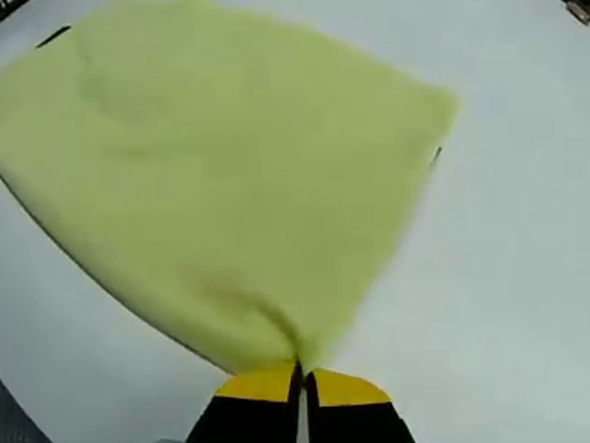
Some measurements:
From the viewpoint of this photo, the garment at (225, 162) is 6.3 inches away.
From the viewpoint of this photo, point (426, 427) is 4.3 inches away.
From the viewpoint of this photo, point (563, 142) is 7.7 inches away.
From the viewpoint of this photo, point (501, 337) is 5.0 inches away.
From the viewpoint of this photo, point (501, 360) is 4.8 inches away.
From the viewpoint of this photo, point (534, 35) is 11.7 inches away.
